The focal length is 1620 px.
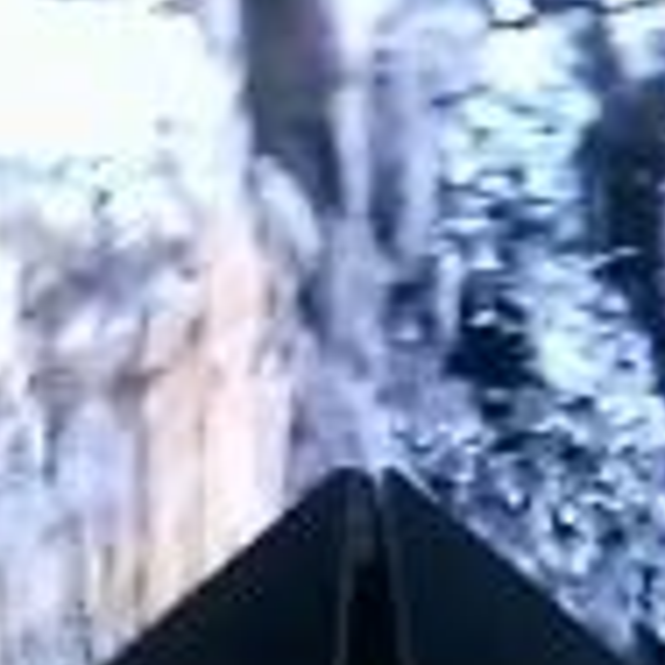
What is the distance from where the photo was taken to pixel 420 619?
129 millimetres

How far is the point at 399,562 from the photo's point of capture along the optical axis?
0.14 metres

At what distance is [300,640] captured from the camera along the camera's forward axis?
122 millimetres

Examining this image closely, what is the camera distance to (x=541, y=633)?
125mm

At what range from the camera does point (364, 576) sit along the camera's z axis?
5.58 inches

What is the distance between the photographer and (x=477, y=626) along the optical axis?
126 millimetres

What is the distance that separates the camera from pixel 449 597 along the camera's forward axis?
0.13m
